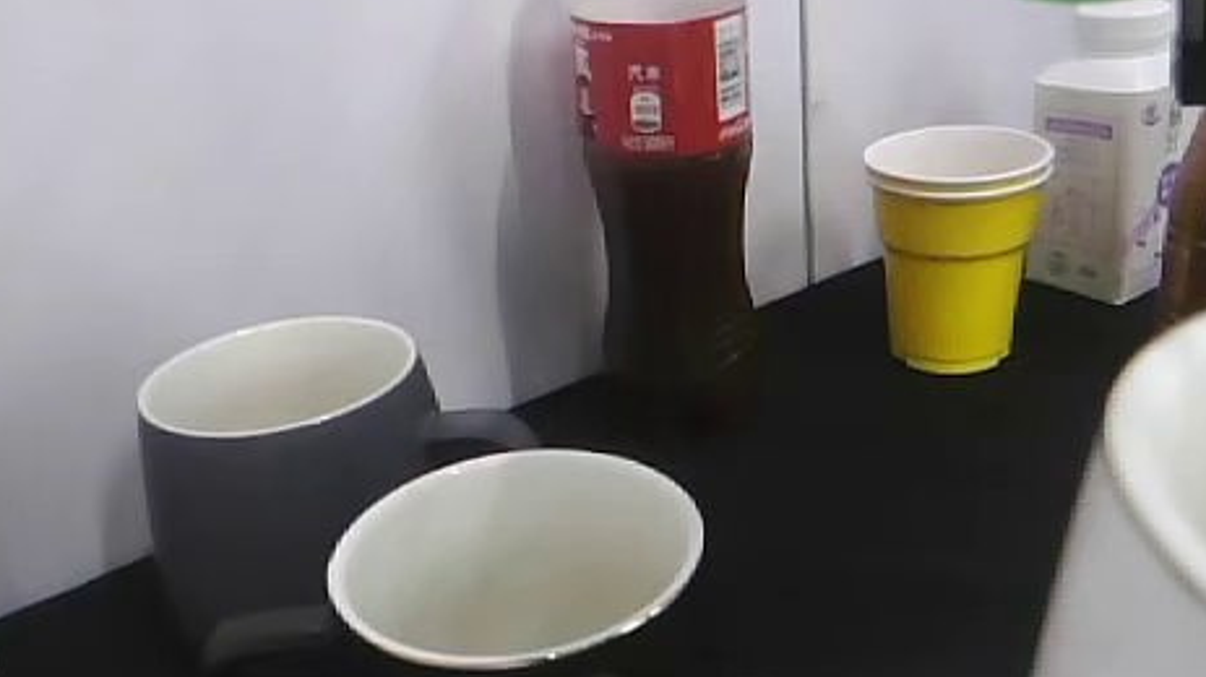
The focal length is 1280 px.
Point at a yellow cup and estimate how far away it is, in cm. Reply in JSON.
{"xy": [952, 246], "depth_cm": 48.5}
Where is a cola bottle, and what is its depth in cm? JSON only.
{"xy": [660, 144], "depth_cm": 43.6}
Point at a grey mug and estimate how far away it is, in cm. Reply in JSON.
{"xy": [282, 467], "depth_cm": 33.4}
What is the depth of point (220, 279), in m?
0.428
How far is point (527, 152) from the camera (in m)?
0.488
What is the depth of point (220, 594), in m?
0.351
